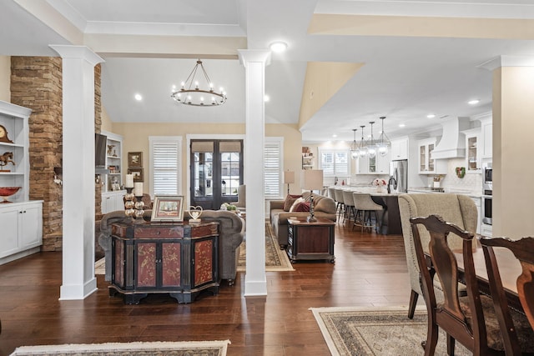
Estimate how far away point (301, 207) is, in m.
5.54
